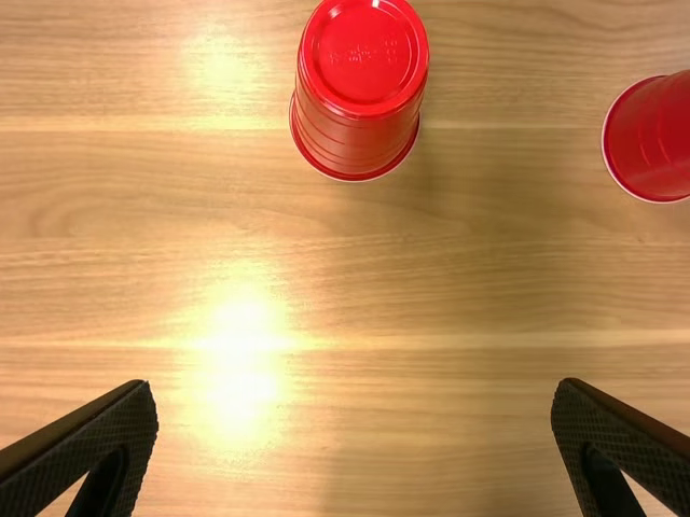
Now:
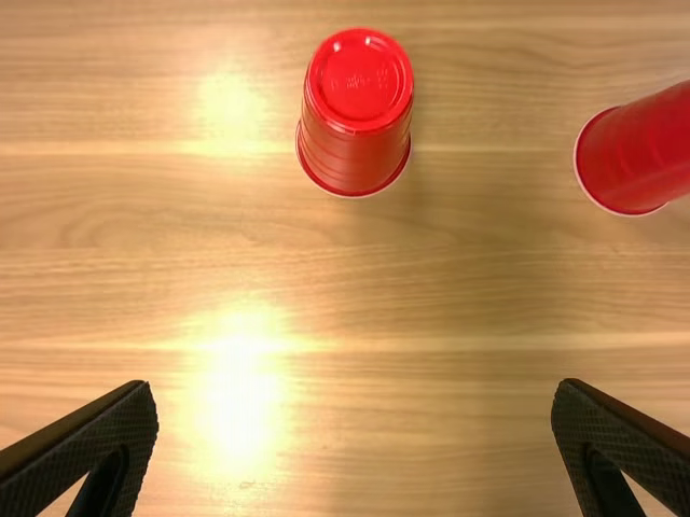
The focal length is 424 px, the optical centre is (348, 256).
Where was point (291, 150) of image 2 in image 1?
[285, 126]
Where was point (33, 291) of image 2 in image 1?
[3, 285]
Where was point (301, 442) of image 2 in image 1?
[299, 442]
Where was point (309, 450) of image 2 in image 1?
[307, 451]
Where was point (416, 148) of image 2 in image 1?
[426, 124]
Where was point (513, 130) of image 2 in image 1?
[536, 105]
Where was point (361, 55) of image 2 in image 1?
[366, 21]
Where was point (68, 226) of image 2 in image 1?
[37, 214]
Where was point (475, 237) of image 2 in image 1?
[489, 226]
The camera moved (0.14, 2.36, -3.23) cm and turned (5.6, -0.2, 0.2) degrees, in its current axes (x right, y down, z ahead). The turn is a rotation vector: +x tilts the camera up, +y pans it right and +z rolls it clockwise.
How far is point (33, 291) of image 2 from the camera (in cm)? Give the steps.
In image 1: (3, 285)
Lens distortion: small
Corrected for the turn = (3, 285) rotated by (-5.6, 0.2, -0.2) degrees = (2, 328)
Shift in y = 328 - 291 = 37 px
Pixels from centre = 328 - 256 = 72 px
Depth = (focal length * move down - pixels from centre * move ahead) / shift = (424 * 2.36 - 72 * (-3.23)) / 37 = (1000.64 - (-232.56)) / 37 = 1233.2 / 37 = 33.3 cm
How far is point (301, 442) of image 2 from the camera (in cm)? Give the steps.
In image 1: (299, 442)
Lens distortion: small
Corrected for the turn = (299, 442) rotated by (-5.6, 0.2, -0.2) degrees = (299, 494)
Shift in y = 494 - 442 = 52 px
Pixels from centre = 494 - 256 = 238 px
Depth = (focal length * move down - pixels from centre * move ahead) / shift = (424 * 2.36 - 238 * (-3.23)) / 52 = (1000.64 - (-768.74)) / 52 = 1769.38 / 52 = 34.0 cm
